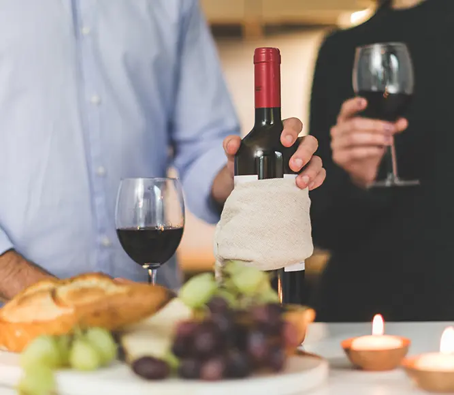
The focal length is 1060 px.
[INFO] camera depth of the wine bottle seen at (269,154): 119 cm
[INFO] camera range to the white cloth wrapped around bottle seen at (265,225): 113 cm
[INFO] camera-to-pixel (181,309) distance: 105 cm
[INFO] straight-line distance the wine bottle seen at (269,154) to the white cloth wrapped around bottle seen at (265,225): 10 cm
